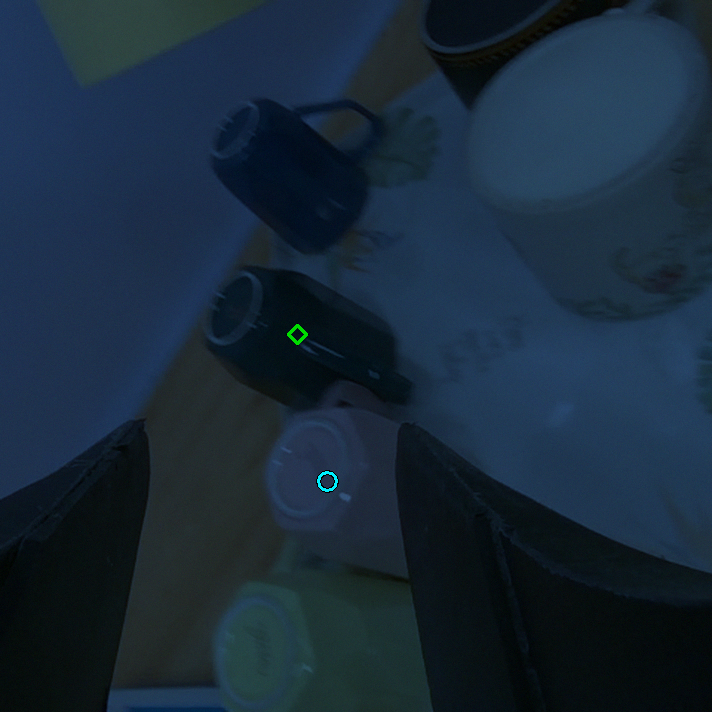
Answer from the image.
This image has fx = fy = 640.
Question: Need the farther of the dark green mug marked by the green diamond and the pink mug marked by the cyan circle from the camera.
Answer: The dark green mug.

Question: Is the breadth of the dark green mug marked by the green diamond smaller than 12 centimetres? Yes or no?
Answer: Yes.

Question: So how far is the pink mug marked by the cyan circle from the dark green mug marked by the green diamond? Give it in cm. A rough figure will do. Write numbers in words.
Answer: Eleven centimetres.

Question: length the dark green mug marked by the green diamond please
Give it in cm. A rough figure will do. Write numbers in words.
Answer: Thirteen centimetres.

